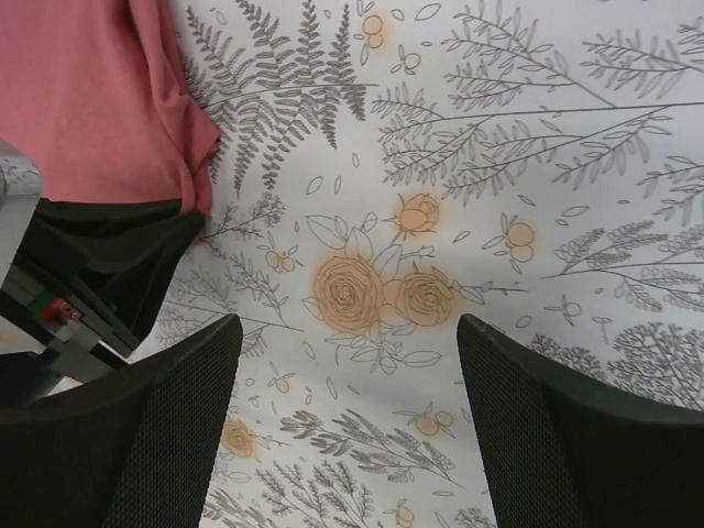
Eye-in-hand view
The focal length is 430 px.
farther from camera: the point at x=183, y=295 or the point at x=535, y=466? point at x=183, y=295
What's the z-distance of the point at x=195, y=63 from the camera? (Unit: m) Number only. 0.233
How far apart are the point at x=628, y=234 and the point at x=195, y=63 in real space, point to point? (Unit: m) Number only. 0.225
Calculate the distance from the point at x=58, y=263 to the point at x=535, y=466. (Unit: m) Number only. 0.144
Depth of the point at x=628, y=234 minus depth of the point at x=58, y=263? (Unit: m) Number only. 0.024
Please give distance of the point at x=183, y=295 from the point at x=204, y=261. (Unit: m) Number only. 0.033
